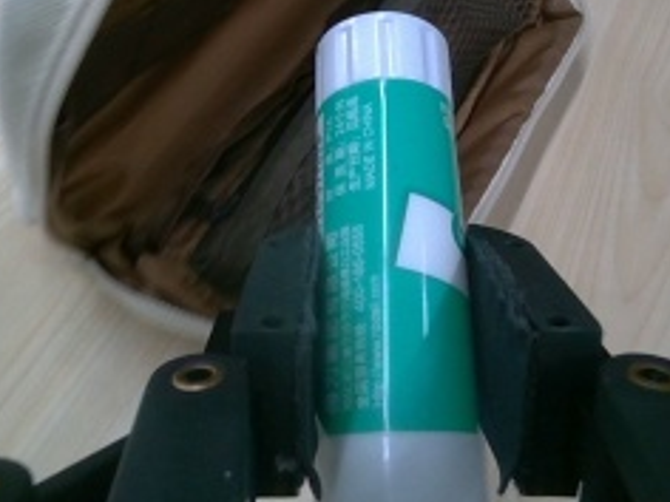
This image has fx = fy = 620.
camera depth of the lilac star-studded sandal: not in this picture
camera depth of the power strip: not in view
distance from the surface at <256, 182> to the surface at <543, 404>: 4.3 inches
